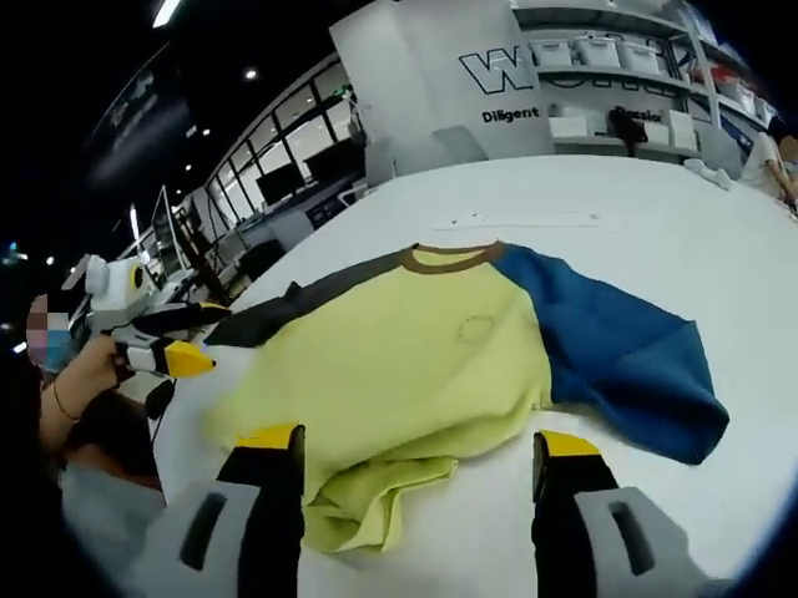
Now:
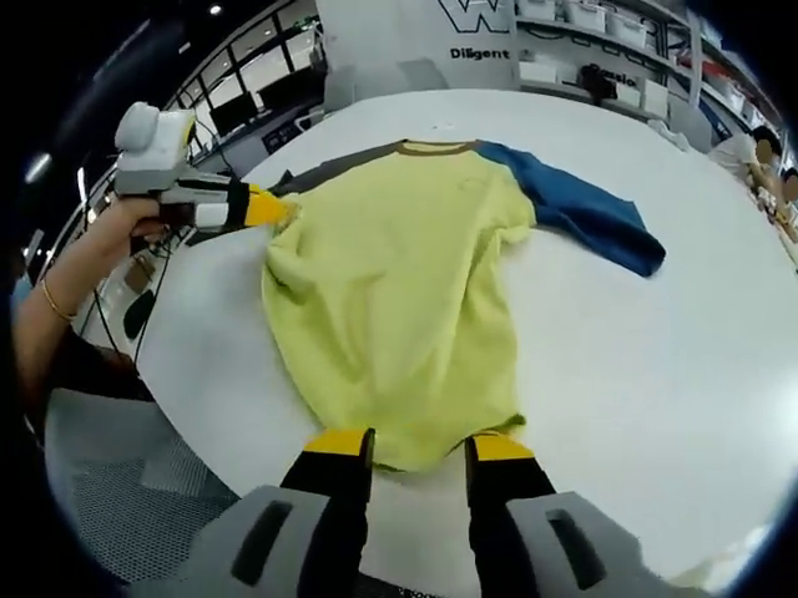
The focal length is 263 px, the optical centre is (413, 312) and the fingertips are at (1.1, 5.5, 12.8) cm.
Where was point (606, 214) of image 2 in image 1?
[654, 379]
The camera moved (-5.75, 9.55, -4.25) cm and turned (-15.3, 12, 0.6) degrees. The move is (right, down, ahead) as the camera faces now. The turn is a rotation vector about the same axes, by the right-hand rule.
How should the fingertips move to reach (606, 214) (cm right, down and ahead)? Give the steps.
Same point in image 1: (654, 379)
Lens distortion: too large to triangulate
Depth: about 18.3 cm
Right of the camera: about 17.8 cm
Down from the camera: about -9.0 cm
From the fingertips = (right, down, depth) - fingertips = (17.8, -9.0, 18.3) - (1.1, 5.5, 12.8) = (16.7, -14.5, 5.5) cm
Would closing now pinch that exact spot? no
